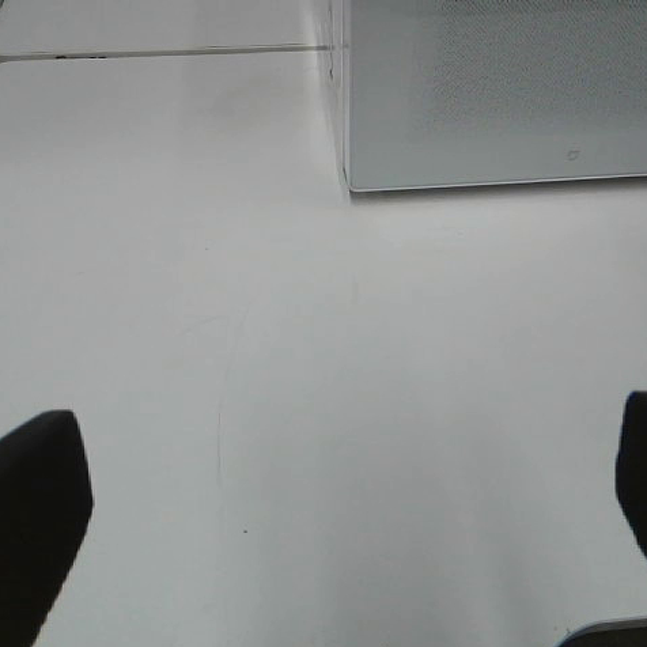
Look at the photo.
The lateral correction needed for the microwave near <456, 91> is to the right.
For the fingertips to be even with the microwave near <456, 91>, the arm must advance 0.39 meters.
